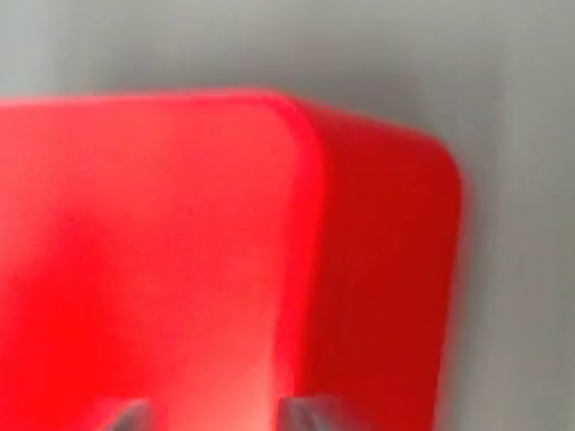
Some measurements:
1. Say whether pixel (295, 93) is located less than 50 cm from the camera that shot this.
yes
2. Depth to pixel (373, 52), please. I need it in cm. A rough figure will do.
27 cm
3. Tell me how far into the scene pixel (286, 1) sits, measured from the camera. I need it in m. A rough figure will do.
0.30 m
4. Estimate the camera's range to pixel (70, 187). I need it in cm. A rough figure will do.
26 cm
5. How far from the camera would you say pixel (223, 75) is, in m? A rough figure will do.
0.32 m
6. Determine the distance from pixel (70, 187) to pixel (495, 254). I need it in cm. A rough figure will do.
12 cm
